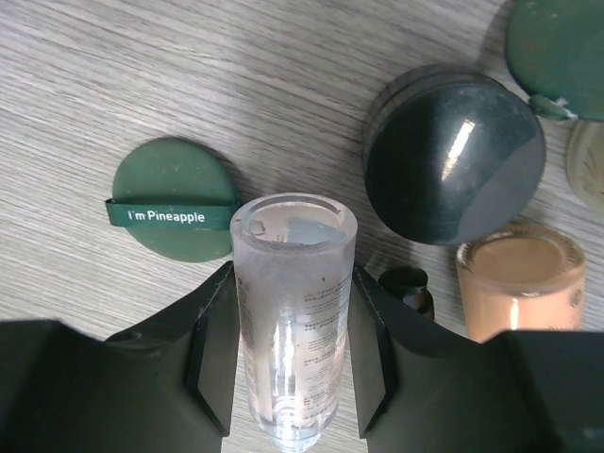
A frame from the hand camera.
Find a dark green round disc. Give the pixel, then the depth in m.
<170, 184>, 0.13 meters
The point at <302, 93> — depth? Reply in plain English.
0.12 meters or so.
Please tell me the depth of the point at <246, 199> as seen from the camera. Reply in plain English.
0.14 meters from the camera.
